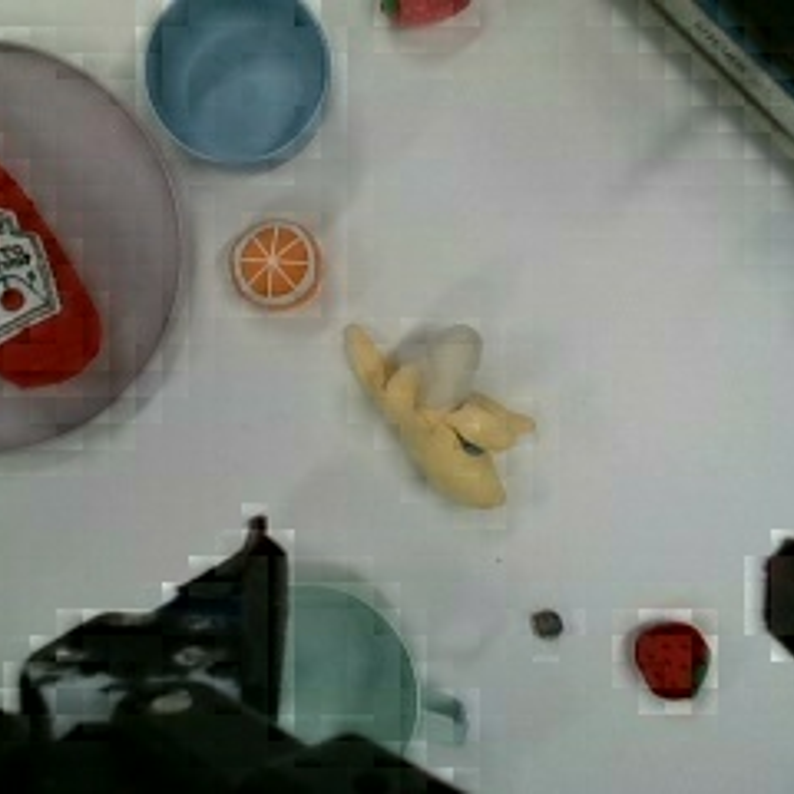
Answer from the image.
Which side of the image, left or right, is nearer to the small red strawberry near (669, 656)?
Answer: Right.
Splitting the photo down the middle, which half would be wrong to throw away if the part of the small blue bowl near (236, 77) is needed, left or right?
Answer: Left.
